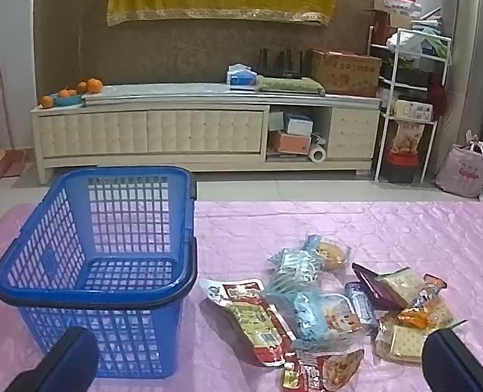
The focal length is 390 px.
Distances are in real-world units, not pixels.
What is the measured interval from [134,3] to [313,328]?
1829 mm

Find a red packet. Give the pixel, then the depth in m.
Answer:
(323, 372), 0.342 m

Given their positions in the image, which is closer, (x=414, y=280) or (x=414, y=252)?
(x=414, y=280)

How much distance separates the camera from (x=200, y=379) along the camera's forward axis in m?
0.339

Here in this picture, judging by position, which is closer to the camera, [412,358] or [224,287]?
[412,358]

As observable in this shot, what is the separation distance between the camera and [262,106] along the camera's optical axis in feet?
5.719

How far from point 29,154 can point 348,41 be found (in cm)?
192.9

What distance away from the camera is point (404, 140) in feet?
6.107

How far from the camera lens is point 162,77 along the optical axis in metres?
1.973

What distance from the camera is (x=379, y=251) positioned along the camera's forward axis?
0.562 meters

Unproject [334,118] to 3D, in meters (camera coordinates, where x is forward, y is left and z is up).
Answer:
(1.820, -0.454, 0.383)

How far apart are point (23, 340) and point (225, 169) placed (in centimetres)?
152.9

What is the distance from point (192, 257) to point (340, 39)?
200.4 centimetres

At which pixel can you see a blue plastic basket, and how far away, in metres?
(101, 273), 0.481 metres

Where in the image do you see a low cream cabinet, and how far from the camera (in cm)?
(202,129), 175.4 cm

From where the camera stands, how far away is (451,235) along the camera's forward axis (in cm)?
60.9

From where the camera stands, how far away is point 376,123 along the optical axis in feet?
6.076

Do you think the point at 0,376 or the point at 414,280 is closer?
the point at 0,376

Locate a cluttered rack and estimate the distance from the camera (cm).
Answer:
(407, 96), 177.2 cm

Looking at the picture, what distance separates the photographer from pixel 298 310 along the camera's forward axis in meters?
0.393

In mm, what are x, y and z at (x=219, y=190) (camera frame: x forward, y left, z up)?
(1735, 99, 27)
